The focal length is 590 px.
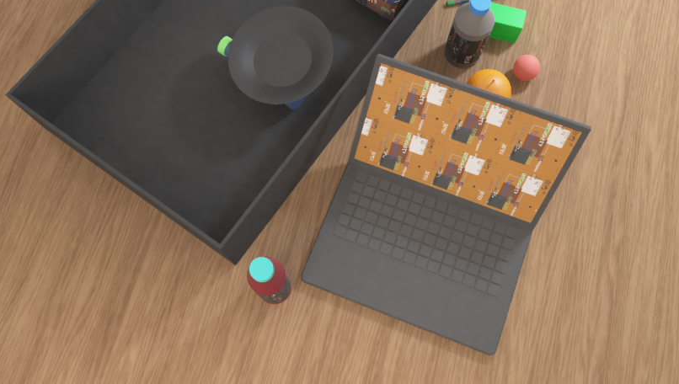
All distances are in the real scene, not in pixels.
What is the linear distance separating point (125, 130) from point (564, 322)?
0.753 m

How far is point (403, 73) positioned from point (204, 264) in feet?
1.359

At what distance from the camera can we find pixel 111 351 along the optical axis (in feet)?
2.864

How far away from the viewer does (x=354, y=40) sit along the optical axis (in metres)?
1.026

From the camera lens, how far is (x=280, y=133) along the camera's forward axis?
97.4cm

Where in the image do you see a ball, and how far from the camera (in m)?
(526, 67), 0.968 m

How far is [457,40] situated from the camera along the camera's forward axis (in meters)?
0.945

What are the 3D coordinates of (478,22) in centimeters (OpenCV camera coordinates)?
(21.2, -25.8, 90.2)

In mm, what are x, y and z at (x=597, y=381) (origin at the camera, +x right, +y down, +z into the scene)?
(375, 275, 859)

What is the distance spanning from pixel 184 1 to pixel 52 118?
0.991 ft

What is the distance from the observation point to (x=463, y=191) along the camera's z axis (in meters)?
0.914

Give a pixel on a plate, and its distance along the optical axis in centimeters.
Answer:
(280,55), 94.3 centimeters

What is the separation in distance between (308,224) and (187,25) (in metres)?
0.417

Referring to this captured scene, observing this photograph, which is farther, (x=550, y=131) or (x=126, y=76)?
(x=126, y=76)

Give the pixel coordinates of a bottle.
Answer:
(269,280)

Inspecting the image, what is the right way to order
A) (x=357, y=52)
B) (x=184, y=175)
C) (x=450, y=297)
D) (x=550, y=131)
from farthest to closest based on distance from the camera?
(x=357, y=52) → (x=184, y=175) → (x=450, y=297) → (x=550, y=131)

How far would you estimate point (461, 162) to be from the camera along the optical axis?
886 mm

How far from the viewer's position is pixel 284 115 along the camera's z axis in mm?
983

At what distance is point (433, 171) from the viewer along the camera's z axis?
91.0 centimetres

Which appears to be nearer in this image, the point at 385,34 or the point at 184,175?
the point at 385,34

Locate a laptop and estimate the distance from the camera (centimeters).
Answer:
(440, 202), 92.7 centimeters
